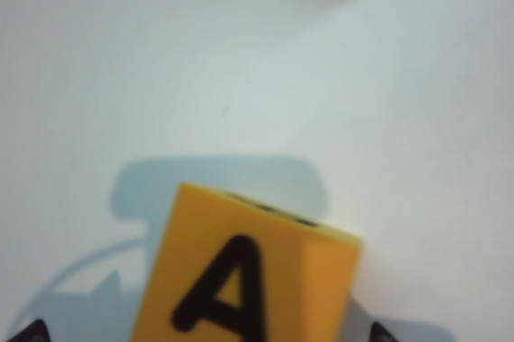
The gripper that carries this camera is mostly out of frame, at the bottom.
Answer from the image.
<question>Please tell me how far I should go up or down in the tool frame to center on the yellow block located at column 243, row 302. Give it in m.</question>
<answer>Just 0.005 m up.</answer>
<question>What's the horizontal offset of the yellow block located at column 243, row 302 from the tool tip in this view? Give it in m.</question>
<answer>Approximately 0.009 m right.</answer>
